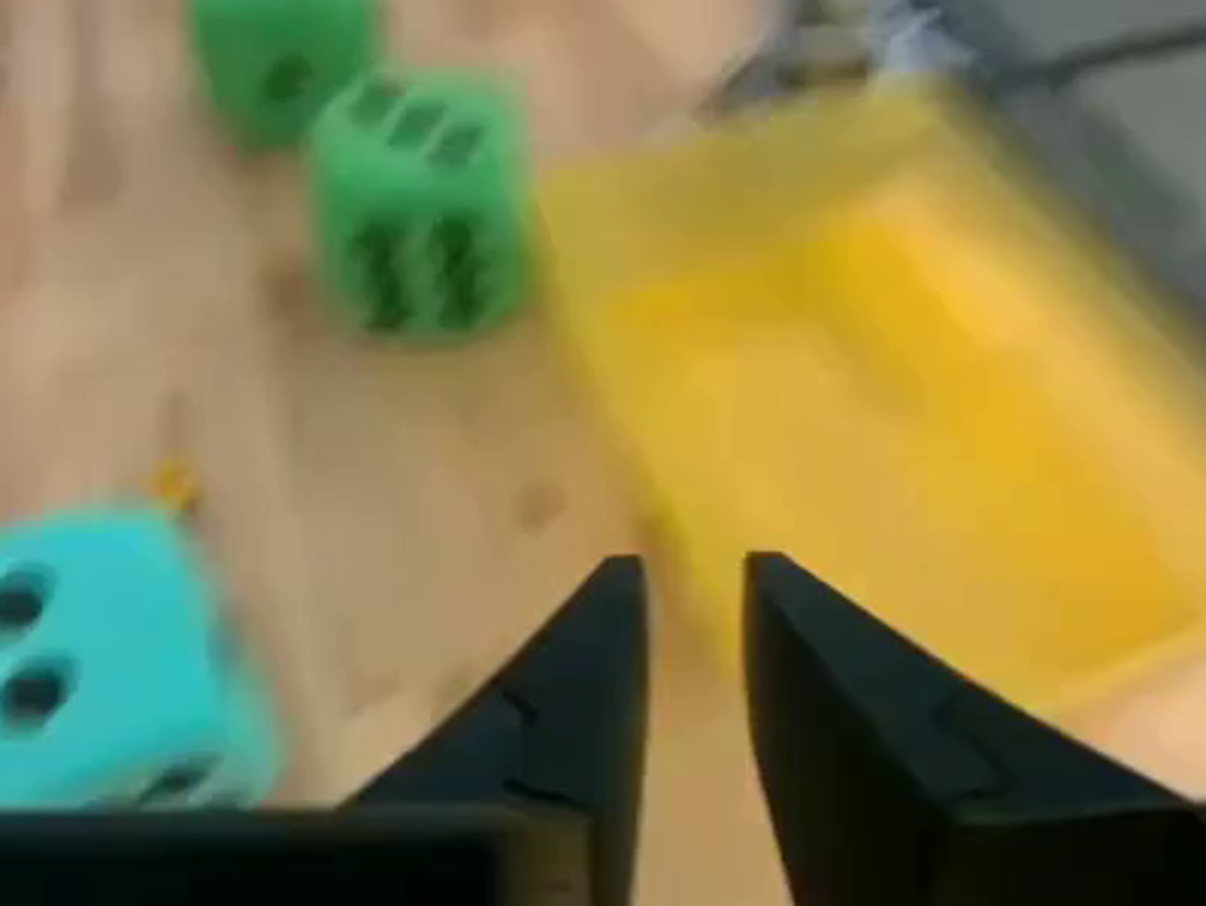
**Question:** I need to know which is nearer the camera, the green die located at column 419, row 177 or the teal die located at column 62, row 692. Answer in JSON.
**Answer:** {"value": "teal die"}

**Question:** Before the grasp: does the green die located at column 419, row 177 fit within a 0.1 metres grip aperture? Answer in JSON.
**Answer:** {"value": true}

